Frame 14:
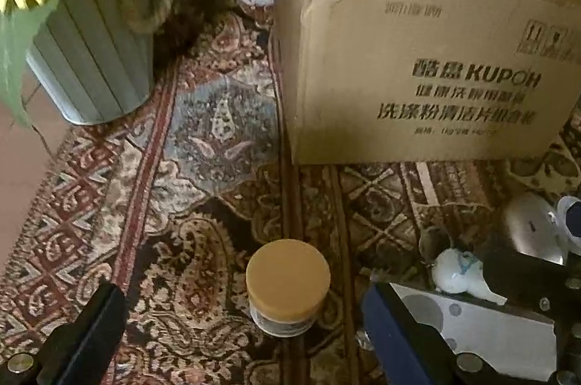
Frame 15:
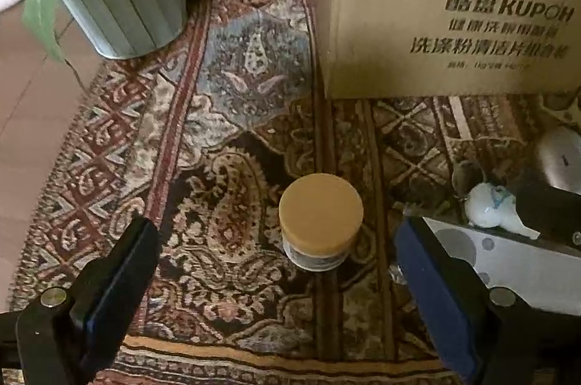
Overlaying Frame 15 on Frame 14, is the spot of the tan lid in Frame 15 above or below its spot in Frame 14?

above

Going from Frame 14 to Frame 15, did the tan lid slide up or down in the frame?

up

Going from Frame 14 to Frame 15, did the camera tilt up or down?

down

